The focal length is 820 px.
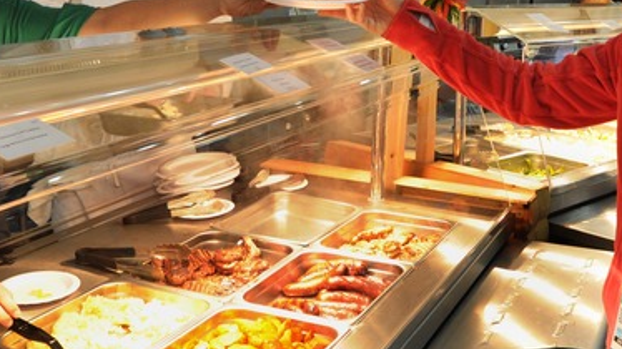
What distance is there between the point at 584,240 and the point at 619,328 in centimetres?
136

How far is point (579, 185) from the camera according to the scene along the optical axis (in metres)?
3.47

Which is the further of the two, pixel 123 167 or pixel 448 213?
pixel 448 213

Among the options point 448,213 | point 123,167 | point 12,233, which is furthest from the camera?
point 448,213

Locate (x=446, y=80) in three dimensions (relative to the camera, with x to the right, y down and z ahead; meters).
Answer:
(0.40, -0.28, 2.40)

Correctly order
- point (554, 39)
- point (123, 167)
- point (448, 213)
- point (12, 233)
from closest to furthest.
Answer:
1. point (123, 167)
2. point (12, 233)
3. point (448, 213)
4. point (554, 39)

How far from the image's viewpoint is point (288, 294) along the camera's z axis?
7.86 ft

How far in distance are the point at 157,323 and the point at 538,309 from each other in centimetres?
112

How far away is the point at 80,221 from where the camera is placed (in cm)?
254

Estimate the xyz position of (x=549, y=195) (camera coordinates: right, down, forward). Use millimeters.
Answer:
(948, 83, 3209)

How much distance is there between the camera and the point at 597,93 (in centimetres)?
209

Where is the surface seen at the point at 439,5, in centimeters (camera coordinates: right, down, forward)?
(49, -64, 306)

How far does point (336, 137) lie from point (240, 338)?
3.64 ft

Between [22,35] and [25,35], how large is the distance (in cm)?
1

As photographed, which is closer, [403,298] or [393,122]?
[403,298]

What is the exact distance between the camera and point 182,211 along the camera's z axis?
2807 millimetres

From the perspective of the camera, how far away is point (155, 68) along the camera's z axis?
1941 mm

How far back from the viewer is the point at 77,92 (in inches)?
66.0

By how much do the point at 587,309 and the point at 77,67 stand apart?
1610mm

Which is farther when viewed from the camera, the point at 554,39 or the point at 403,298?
the point at 554,39

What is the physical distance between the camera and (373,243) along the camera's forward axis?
2768 millimetres

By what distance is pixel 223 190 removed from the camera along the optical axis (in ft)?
9.59

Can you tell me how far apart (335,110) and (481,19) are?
5.17ft
